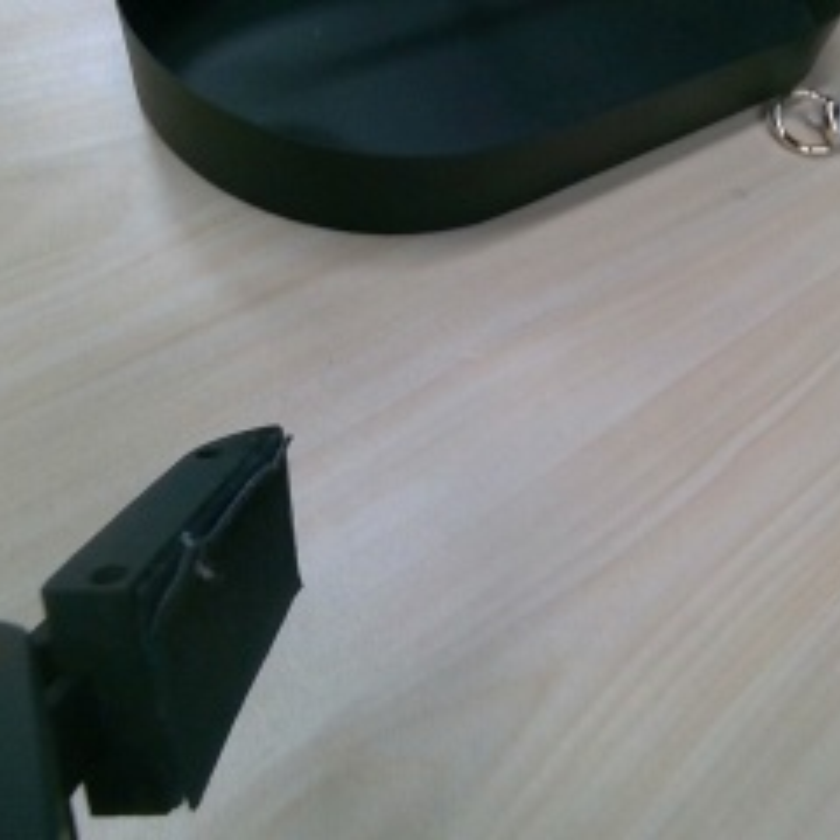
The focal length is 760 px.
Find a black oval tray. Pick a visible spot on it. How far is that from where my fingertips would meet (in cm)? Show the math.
Where the fingertips would meet: at (569, 470), depth ≈ 11.4 cm
Black oval tray: at (383, 113), depth ≈ 24.9 cm
Ahead = object depth − fingertip depth = 24.9 − 11.4 = 13.5 cm
Right of the fingertips ≈ -4.9 cm
Down from the fingertips ≈ -10.8 cm
Distance = √(ahead² + right² + down²) = √(13.5² + (-4.9)² + (-10.8)²) = 18.0 cm
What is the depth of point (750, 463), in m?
0.21
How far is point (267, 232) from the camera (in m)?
0.21
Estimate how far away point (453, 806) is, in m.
0.15
